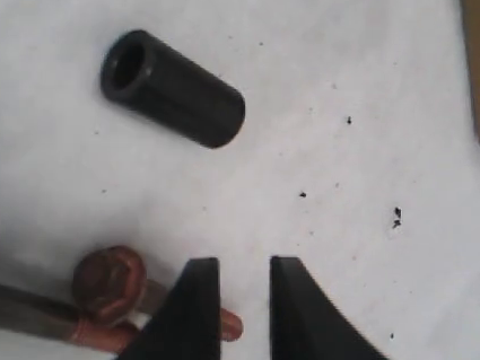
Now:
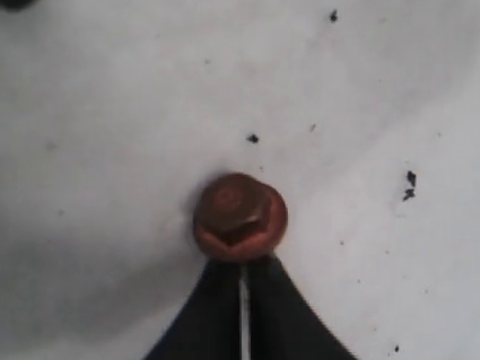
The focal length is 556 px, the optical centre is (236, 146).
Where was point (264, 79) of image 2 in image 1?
[310, 160]
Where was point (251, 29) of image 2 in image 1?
[304, 134]
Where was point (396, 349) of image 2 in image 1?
[392, 336]
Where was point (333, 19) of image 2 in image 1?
[349, 122]
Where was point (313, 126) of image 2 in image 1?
[337, 185]
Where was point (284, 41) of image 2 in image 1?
[321, 137]
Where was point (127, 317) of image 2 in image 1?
[229, 310]
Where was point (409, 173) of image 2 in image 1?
[396, 208]
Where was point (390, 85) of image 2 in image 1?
[382, 154]
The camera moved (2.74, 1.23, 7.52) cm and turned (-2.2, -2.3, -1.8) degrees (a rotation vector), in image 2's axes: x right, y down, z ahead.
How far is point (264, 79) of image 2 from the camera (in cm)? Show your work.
Same point in image 1: (310, 160)
Lens distortion: small
Without the rotation = (310, 160) rotated by (2.2, 2.3, 1.8) degrees = (333, 141)
Parallax in x = 333 - 264 = 69 px
Pixels from centre = 333 - 236 = 97 px
Depth = (focal length × move right - pixels from centre × move ahead) / parallax = (556 × 2.74 - 97 × 7.52) / 69 = (1523.44 - 729.44) / 69 = 794 / 69 = 11.5 cm
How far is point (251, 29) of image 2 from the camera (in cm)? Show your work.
Same point in image 1: (304, 134)
Lens distortion: small
Without the rotation = (304, 134) rotated by (2.2, 2.3, 1.8) degrees = (328, 115)
Parallax in y = 115 - 29 = 86 px
Pixels from centre = 115 - 146 = -31 px
Depth = (focal length × move down - pixels from centre × move ahead) / parallax = (556 × 1.23 - (-31) × 7.52) / 86 = (683.88 - (-233.12)) / 86 = 917 / 86 = 10.7 cm
